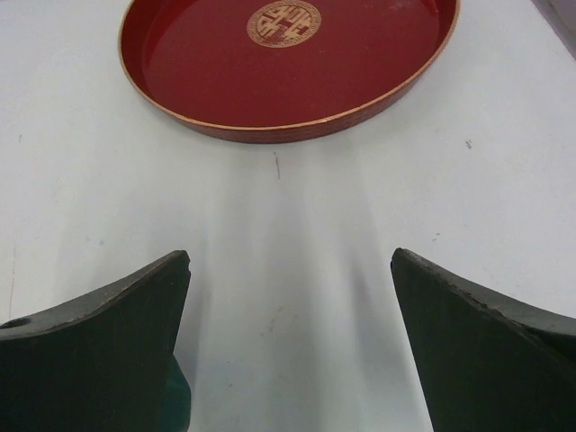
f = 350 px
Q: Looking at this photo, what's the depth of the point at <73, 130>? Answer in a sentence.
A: The z-distance from the camera to the point at <73, 130> is 31.1 cm.
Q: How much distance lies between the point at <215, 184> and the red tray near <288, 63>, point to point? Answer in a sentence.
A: From the point at <215, 184> to the red tray near <288, 63> it is 13.4 cm.
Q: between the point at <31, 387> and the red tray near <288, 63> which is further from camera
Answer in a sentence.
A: Seen from the camera, of the point at <31, 387> and the red tray near <288, 63> the further one is the red tray near <288, 63>.
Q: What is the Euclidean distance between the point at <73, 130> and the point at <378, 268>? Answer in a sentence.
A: A straight line from the point at <73, 130> to the point at <378, 268> would be 28.7 cm long.
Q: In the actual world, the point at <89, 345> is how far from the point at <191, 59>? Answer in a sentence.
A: A straight line from the point at <89, 345> to the point at <191, 59> would be 31.1 cm long.
